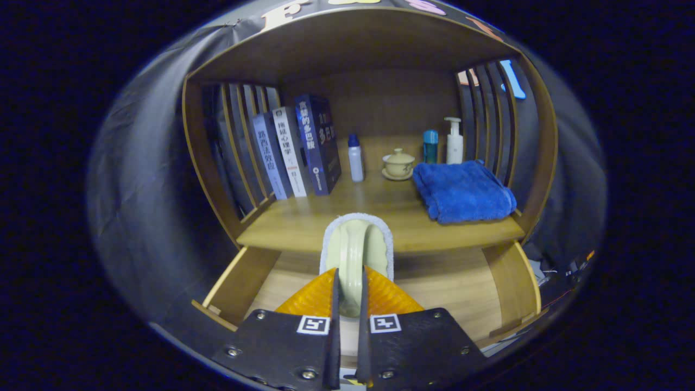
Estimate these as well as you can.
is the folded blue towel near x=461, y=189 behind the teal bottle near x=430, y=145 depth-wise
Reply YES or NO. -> NO
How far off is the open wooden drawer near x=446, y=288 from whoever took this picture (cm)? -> 26
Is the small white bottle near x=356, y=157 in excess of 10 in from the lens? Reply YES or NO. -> YES
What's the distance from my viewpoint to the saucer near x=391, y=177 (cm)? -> 43
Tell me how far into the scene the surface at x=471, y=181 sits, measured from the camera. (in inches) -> 11
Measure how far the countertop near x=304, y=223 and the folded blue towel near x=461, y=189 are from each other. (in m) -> 0.28
